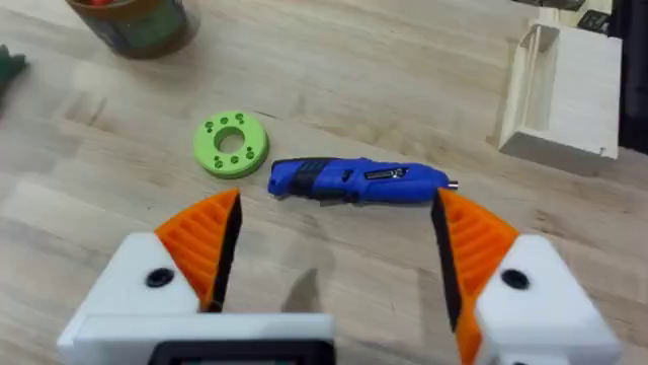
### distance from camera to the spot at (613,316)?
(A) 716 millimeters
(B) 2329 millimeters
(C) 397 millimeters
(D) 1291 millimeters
C

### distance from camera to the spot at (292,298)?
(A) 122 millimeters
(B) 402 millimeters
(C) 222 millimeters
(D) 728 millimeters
B

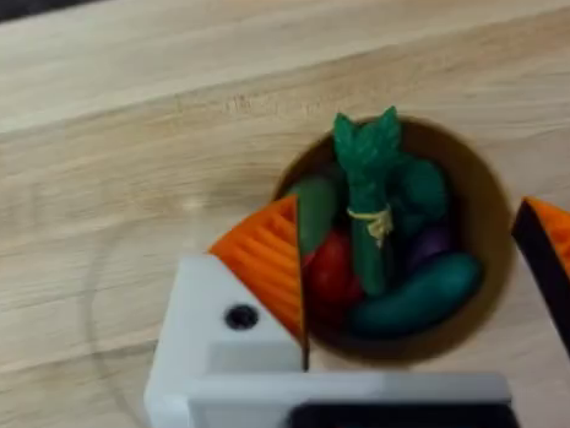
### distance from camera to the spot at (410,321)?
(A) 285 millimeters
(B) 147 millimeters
A

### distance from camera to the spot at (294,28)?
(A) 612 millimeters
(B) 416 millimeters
B

